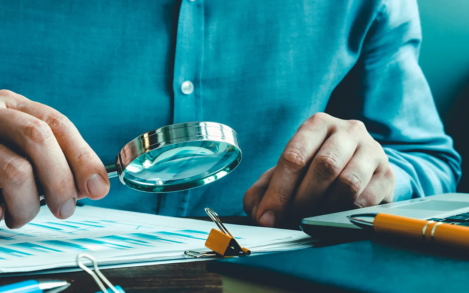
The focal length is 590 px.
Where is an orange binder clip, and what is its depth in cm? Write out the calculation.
Pixel: (220, 241)
Endpoints: (208, 235), (248, 255)
Apparent span = √((248 − 208)² + (255 − 235)²) = 45 px
Actual span ≈ 2.4 cm
Distance = focal length × actual span / apparent span = 590 × 2.4 / 45 = 31.5 cm
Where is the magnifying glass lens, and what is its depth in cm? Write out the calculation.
Pixel: (181, 165)
Endpoints: (124, 177), (239, 154)
Apparent span = √((239 − 124)² + (177 − 154)²) = 117 px
Actual span ≈ 7.4 cm
Distance = focal length × actual span / apparent span = 590 × 7.4 / 117 = 37.3 cm
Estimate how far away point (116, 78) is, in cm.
53.8
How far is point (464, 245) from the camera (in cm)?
28.2
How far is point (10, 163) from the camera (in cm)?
34.4
